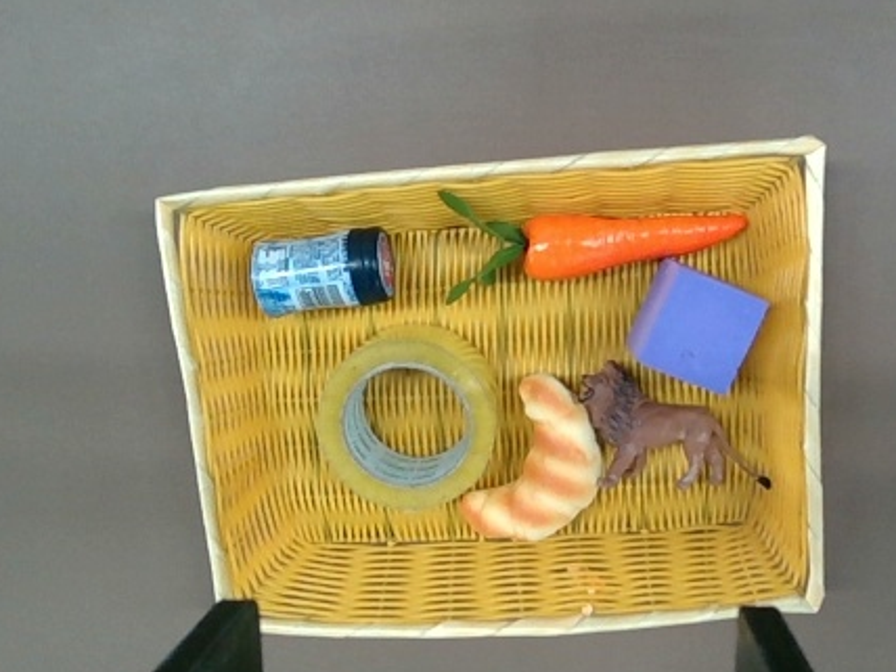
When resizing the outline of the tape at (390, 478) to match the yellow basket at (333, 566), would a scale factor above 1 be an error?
No

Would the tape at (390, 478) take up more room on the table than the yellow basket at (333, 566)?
No

